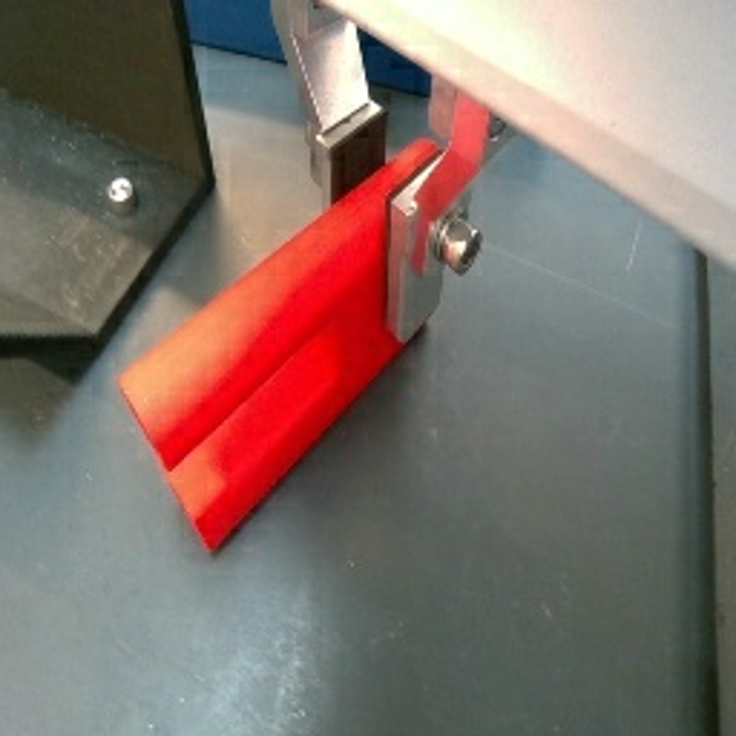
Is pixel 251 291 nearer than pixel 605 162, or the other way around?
pixel 605 162

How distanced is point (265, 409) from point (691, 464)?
0.147m

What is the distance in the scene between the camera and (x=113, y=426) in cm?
14.7

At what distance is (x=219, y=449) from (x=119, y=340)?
0.059 m

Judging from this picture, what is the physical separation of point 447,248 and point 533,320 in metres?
0.068

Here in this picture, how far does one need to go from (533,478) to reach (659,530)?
4.2 cm

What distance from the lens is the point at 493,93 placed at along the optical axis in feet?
0.234

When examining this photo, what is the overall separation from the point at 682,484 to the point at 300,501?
0.130 meters

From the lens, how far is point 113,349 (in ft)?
0.526

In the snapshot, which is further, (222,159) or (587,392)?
(222,159)

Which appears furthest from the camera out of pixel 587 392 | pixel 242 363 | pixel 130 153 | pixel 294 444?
pixel 130 153

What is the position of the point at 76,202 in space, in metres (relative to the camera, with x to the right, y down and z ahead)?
(-0.115, -0.050, 0.180)

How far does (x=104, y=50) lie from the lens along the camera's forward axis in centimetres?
17.0

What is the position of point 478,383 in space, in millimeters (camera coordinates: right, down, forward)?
(44, 4, 165)

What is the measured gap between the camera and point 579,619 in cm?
13.1

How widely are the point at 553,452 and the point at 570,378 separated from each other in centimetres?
2.7

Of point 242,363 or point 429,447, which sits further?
point 429,447

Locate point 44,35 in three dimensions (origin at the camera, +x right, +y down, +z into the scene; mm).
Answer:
(-126, -99, 178)

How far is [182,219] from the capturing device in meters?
0.185

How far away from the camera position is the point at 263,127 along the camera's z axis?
22.0 centimetres

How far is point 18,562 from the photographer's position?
128 mm

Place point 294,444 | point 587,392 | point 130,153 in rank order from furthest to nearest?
point 130,153 > point 587,392 > point 294,444

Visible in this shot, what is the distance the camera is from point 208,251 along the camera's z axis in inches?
7.20
